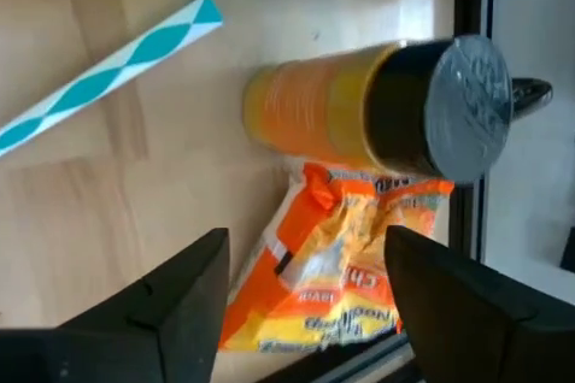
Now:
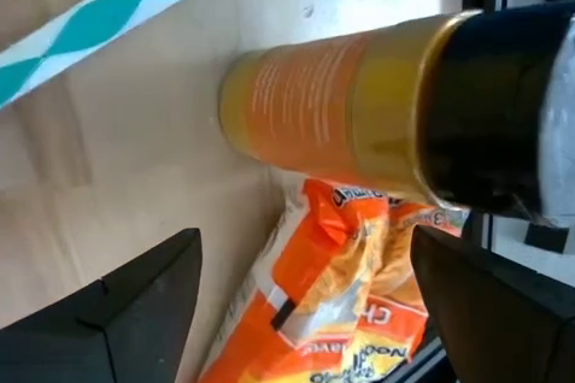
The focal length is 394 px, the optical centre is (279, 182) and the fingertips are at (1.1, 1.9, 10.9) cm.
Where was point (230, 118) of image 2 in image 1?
[251, 113]
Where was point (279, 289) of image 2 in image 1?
[281, 244]
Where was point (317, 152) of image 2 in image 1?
[308, 139]
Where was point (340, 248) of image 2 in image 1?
[327, 212]
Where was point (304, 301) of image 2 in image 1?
[299, 253]
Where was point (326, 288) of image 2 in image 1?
[315, 243]
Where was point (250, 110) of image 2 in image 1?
[264, 108]
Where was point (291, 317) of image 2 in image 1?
[289, 265]
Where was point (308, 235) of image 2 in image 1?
[304, 201]
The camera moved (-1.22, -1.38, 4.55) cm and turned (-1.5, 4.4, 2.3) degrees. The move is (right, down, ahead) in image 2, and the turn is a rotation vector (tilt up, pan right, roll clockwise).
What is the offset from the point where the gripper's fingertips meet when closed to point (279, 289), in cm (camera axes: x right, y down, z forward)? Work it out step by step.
In image 1: (281, 244)
Lens distortion: small
With the camera's turn undone = (281, 244) rotated by (1.5, -4.4, -2.3) degrees = (253, 234)
Shift in y = 234 − 289 = -55 px
Pixels from centre = 234 − 182 = 52 px
Depth = (focal length × move down − pixels from centre × move ahead) / shift = (394 × (-1.38) − 52 × 4.55) / (-55) = (-543.72 − 236.6) / (-55) = -780.32 / (-55) = 14.2 cm
Right of the camera = (x − centre x) × depth / focal length = (279 − 279) × 14.2 / 394 = 0.0 cm
Down from the camera = (y − centre y) × depth / focal length = (289 − 182) × 14.2 / 394 = 3.9 cm
Offset = (right, down, depth) − fingertips = (0.0, 3.9, 14.2) − (1.1, 1.9, 10.9) = (-1.1, 2.0, 3.3) cm
Between the fingers? no
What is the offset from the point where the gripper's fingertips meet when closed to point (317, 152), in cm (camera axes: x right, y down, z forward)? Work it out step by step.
In image 1: (308, 139)
Lens distortion: small
With the camera's turn undone = (308, 139) rotated by (1.5, -4.4, -2.3) degrees = (276, 128)
Shift in x = 276 − 317 = -41 px
Pixels from centre = 276 − 279 = -3 px
Depth = (focal length × move right − pixels from centre × move ahead) / shift = (394 × (-1.22) − (-3) × 4.55) / (-41) = (-480.68 − (-13.65)) / (-41) = -467.03 / (-41) = 11.4 cm
Right of the camera = (x − centre x) × depth / focal length = (317 − 279) × 11.4 / 394 = 1.1 cm
Down from the camera = (y − centre y) × depth / focal length = (152 − 182) × 11.4 / 394 = -0.9 cm
Offset = (right, down, depth) − fingertips = (1.1, -0.9, 11.4) − (1.1, 1.9, 10.9) = (0.0, -2.8, 0.5) cm
Between the fingers? no
